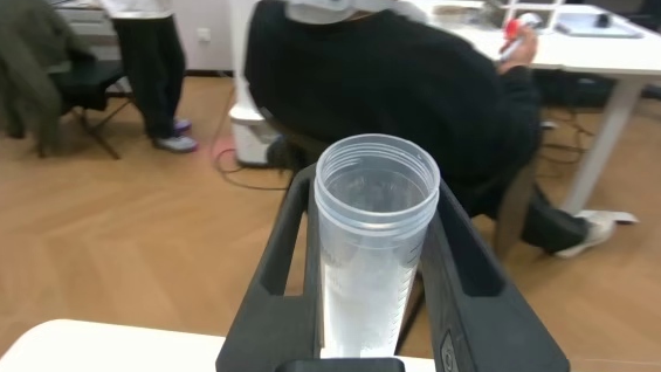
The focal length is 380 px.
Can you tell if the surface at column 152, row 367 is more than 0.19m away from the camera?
yes
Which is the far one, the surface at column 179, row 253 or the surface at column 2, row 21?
the surface at column 2, row 21
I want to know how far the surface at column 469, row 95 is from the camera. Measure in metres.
about 0.58m
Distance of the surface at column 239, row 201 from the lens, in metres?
about 1.79m
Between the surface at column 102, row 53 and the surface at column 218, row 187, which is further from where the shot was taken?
the surface at column 102, row 53
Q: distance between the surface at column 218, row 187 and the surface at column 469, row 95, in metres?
about 1.52m
